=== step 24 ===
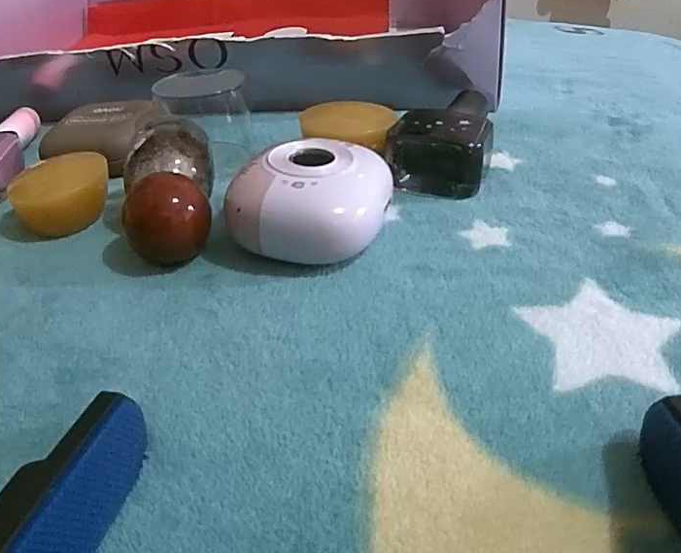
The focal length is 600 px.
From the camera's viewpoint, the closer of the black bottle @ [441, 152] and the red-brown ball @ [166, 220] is the red-brown ball.
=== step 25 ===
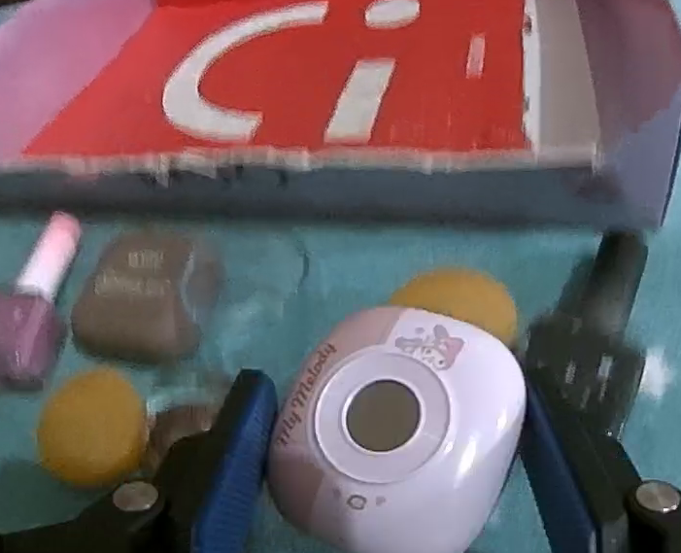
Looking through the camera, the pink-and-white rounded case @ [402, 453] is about 99 mm away.
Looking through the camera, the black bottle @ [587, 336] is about 145 mm away.
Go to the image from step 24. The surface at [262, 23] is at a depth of 433 mm.
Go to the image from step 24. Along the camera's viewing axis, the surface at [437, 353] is 135 mm out.
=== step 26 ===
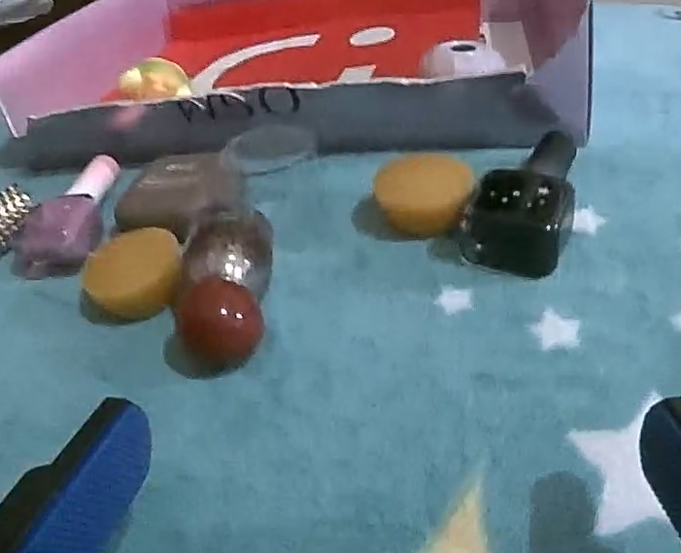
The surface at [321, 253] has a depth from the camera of 215 mm.
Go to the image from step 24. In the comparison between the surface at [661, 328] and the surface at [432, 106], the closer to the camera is the surface at [661, 328].
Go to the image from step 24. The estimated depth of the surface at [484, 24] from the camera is 241 mm.
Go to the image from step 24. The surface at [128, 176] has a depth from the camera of 177 mm.
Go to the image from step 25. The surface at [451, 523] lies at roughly 97 mm from the camera.
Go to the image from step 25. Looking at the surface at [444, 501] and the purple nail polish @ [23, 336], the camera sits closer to the surface at [444, 501].
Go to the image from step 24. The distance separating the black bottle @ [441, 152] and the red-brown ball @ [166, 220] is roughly 92 mm.
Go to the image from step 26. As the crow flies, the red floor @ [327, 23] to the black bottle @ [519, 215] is 309 mm.
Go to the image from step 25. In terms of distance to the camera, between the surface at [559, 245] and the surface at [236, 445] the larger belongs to the surface at [559, 245].
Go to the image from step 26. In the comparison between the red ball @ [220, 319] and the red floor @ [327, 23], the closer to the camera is the red ball.
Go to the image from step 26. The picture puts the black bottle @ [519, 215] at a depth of 182 mm.
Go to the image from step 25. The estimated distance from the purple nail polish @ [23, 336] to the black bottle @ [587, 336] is 181 mm.
